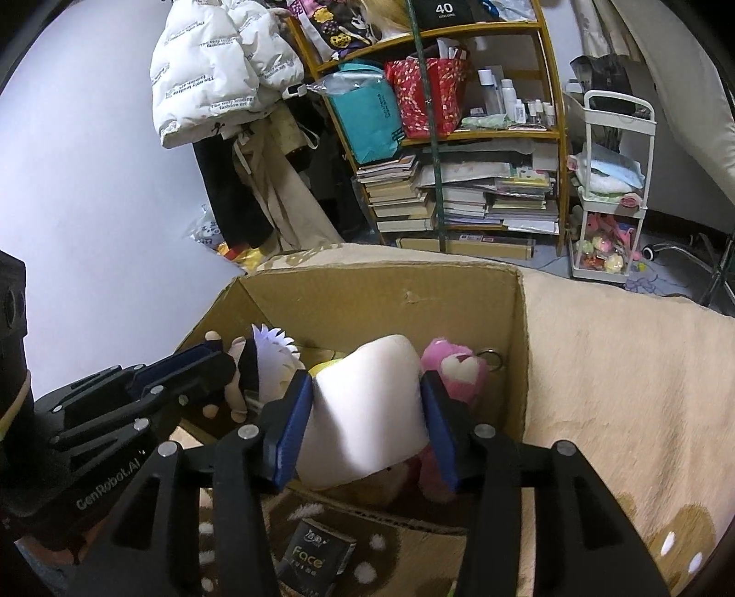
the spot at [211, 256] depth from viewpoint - 1078 mm
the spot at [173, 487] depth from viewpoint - 50 mm
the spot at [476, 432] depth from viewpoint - 77 mm
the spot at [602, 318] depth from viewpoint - 212 mm
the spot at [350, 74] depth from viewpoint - 604 mm
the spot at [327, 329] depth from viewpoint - 258 mm
